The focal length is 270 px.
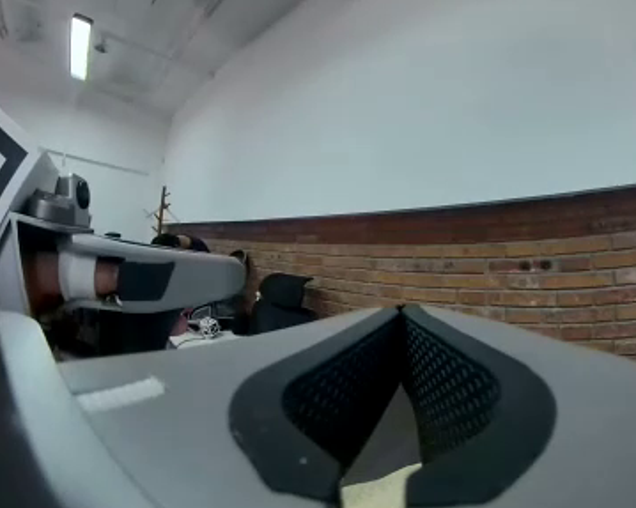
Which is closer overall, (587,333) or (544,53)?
(544,53)

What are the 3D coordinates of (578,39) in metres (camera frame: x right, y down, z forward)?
(0.787, -0.640, 0.382)

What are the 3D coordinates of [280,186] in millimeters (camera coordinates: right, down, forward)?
(-223, -376, 1553)

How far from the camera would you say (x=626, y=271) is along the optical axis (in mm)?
491

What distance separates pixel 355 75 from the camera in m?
1.11

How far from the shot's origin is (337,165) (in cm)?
121.0

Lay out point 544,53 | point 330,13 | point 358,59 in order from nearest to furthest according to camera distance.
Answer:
point 544,53 < point 358,59 < point 330,13

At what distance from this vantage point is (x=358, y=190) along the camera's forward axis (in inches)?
43.94

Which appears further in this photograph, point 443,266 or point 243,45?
point 243,45

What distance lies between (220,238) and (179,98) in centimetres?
236.0

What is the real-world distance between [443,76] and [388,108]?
274mm

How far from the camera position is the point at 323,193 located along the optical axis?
1284 mm

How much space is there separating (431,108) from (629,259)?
88.4cm

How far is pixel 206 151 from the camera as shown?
2524 mm

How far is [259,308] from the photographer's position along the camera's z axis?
5.210 feet

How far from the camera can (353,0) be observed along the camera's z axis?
3.658ft

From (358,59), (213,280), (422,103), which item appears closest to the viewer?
(213,280)

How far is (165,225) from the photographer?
12.070ft

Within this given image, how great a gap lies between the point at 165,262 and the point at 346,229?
1.22m

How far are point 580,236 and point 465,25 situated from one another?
92.4 cm

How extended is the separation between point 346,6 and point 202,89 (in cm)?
240.2

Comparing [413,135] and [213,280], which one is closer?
[213,280]

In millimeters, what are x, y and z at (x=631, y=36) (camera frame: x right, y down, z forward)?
(909, -603, 246)
